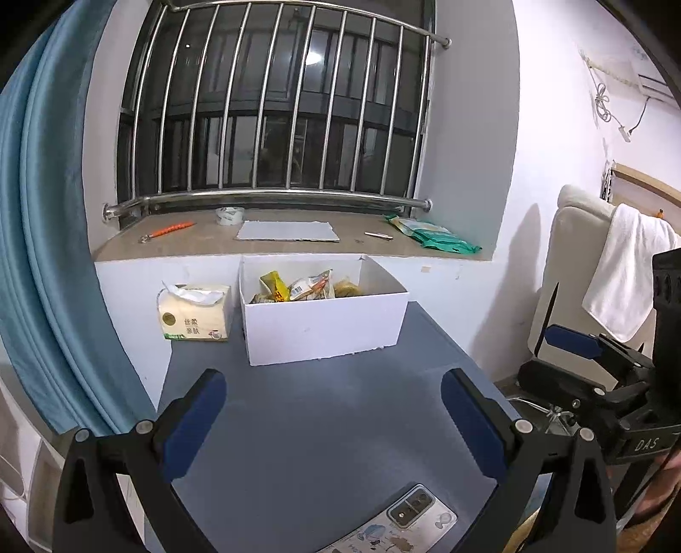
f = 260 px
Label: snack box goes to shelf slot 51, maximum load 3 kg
### If you measured straight from the tissue pack located at (196, 313) to the grey sheet located at (290, 232) with a ruler, what would you get? Report lengths in millimeters.
375 mm

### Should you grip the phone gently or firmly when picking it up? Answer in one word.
Gently

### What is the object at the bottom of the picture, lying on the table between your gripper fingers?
It is a smartphone in a decorated case.

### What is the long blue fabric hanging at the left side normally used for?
It is a curtain, used to cover a window and block light.

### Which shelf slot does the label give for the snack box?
Slot 51

